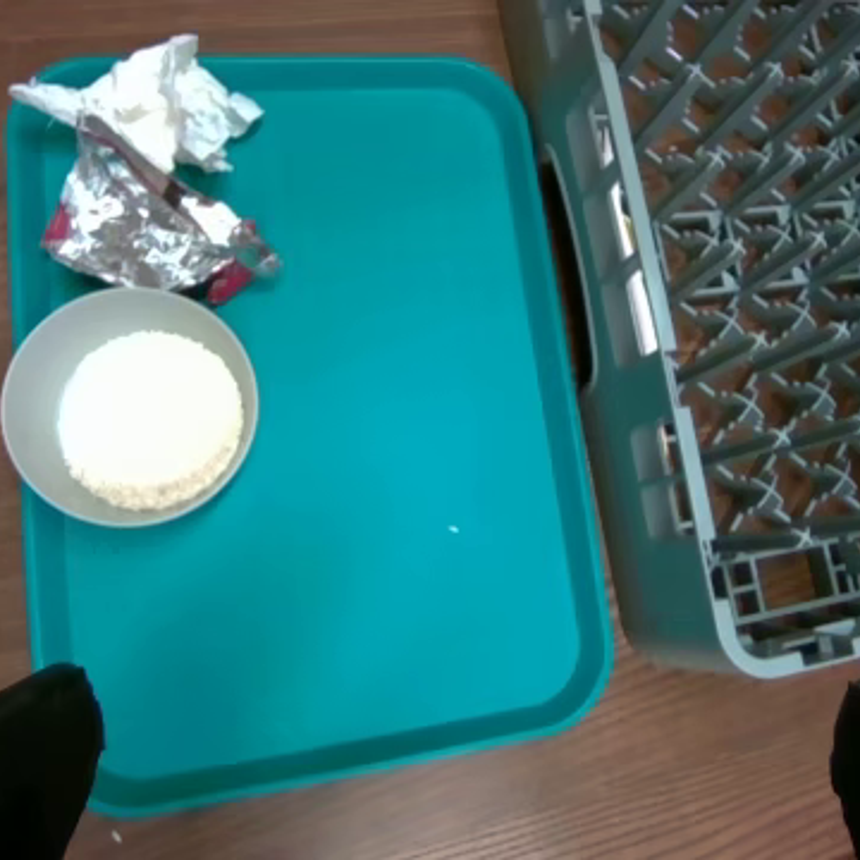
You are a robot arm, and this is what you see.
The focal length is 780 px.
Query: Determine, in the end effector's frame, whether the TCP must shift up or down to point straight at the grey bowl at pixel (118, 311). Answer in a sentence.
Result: In the gripper's frame, the vertical direction toward the grey bowl at pixel (118, 311) is down.
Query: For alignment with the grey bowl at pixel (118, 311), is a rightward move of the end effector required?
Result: No
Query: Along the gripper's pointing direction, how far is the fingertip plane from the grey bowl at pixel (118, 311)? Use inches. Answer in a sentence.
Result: The along-axis distance from the fingertips to the grey bowl at pixel (118, 311) works out to 12.4 in.
